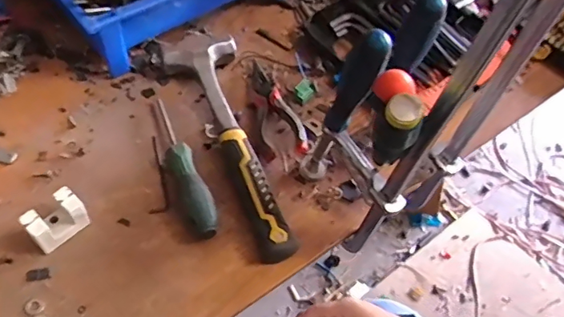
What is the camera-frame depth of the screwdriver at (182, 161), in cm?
52.6
